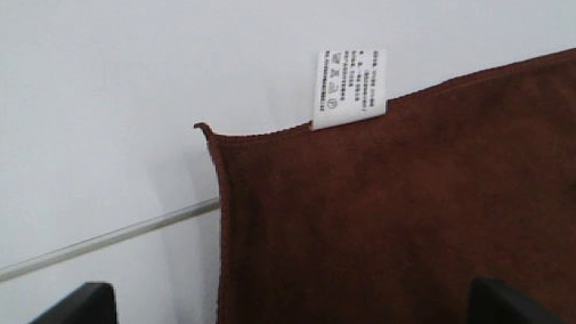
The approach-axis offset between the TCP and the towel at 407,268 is 6.3 cm.
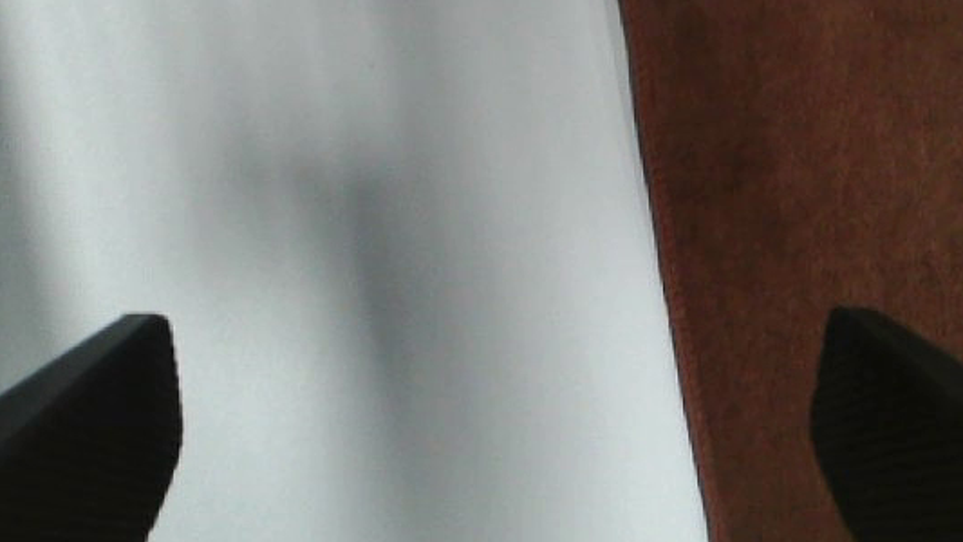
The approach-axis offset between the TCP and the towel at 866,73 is 12.5 cm.
